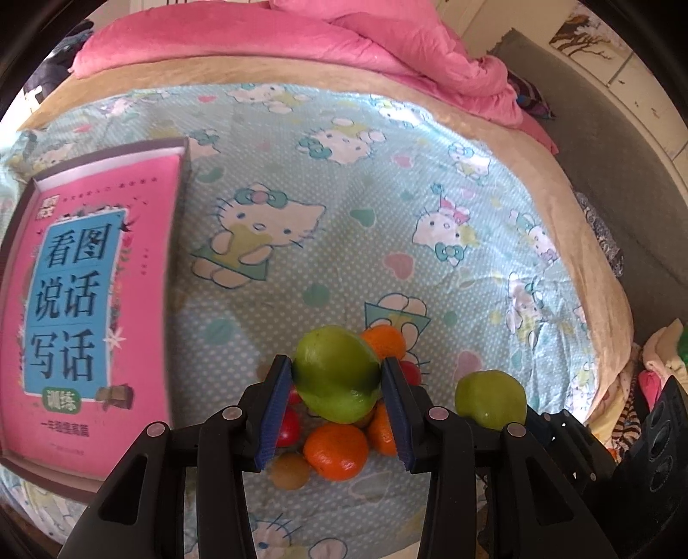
From the camera's point of view, which is nearer: the surface at x=394, y=175 or the surface at x=333, y=507?
a. the surface at x=394, y=175
b. the surface at x=333, y=507
Answer: b. the surface at x=333, y=507
Is the surface at x=352, y=132 less than 8 inches out from the lens?
a. No
b. Yes
Answer: a. No
Please report the distance between the lens and the surface at x=459, y=435.
a. 21.1 inches
b. 10.3 inches
c. 5.1 inches
d. 2.5 inches
Answer: d. 2.5 inches
